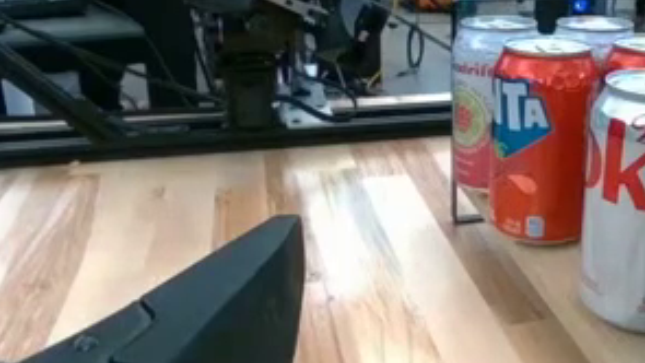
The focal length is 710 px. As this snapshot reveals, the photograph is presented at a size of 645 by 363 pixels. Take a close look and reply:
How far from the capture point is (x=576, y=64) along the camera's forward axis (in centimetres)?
38.4

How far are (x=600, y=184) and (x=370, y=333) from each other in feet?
0.57

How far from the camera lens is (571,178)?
401 mm

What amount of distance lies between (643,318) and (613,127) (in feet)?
0.33

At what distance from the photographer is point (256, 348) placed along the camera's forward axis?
0.09m

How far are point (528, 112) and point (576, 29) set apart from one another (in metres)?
0.10

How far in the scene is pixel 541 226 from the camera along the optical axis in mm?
417

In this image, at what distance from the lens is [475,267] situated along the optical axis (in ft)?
1.63

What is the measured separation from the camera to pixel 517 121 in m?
0.41

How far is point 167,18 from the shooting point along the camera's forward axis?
1.35 meters

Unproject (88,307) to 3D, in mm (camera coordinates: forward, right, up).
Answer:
(520, -153, -83)

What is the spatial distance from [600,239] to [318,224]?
0.26m

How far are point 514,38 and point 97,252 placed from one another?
36.1 cm

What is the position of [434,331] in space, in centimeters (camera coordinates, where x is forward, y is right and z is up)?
(43.4, 7.0, -9.2)

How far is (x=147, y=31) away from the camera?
4.535 feet

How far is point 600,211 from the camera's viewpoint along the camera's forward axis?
0.34 meters

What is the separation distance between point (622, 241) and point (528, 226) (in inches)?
3.85

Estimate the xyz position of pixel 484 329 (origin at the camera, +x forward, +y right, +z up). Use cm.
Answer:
(43.6, 10.2, -9.3)
